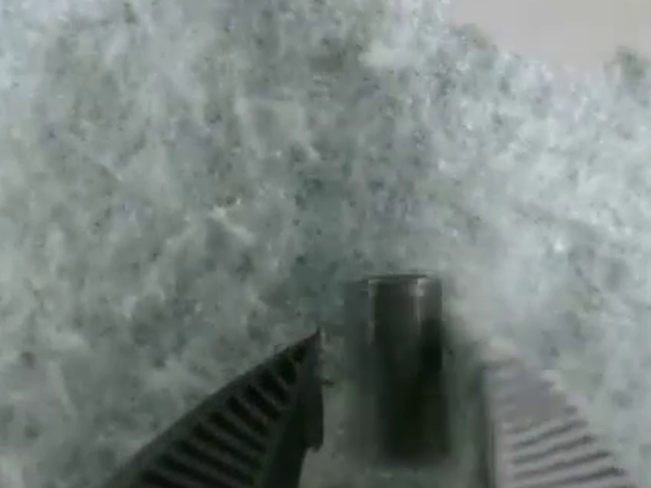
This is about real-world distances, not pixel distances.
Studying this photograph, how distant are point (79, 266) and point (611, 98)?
113 millimetres

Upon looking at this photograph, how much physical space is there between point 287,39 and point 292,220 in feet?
0.12

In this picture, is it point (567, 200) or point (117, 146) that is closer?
point (567, 200)

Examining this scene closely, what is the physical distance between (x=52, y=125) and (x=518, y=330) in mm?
106

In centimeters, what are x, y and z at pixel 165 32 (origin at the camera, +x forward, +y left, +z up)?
(14.4, 3.3, 4.3)

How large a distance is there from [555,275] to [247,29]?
7.7 centimetres

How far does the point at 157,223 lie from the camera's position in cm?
14.7

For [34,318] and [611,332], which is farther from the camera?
[34,318]

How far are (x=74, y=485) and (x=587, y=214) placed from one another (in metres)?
0.12

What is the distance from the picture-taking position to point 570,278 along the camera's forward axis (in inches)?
4.95

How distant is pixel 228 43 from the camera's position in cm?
14.0

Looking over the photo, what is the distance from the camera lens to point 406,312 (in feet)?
0.40

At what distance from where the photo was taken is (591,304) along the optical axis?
0.12 metres

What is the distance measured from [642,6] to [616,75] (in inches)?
0.50

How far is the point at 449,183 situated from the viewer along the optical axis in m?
0.13

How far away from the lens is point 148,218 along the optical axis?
147 millimetres

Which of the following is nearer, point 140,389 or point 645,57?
point 645,57

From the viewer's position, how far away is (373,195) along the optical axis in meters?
0.13

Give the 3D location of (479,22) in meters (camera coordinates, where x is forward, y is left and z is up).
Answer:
(0.127, -0.029, 0.041)

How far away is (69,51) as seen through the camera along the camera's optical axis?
150mm

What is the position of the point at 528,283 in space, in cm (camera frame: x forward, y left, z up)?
(12.8, -3.8, -0.7)
